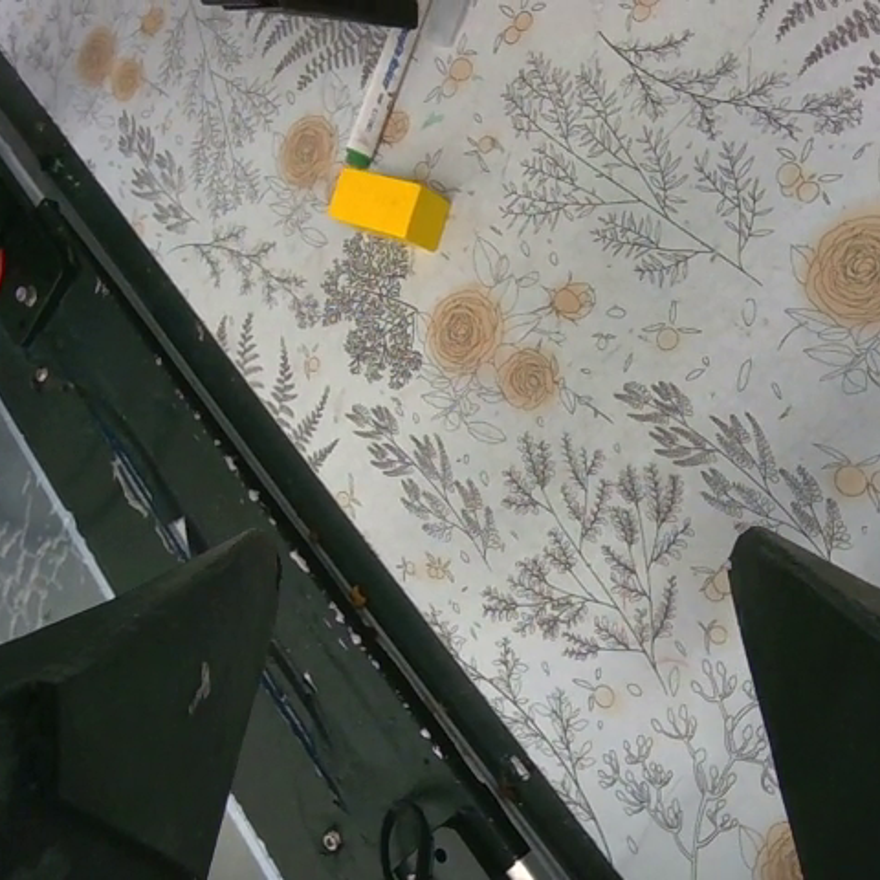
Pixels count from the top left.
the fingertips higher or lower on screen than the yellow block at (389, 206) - Lower
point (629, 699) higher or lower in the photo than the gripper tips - Lower
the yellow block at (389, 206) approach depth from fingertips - 9.3 inches
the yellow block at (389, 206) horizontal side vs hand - Left
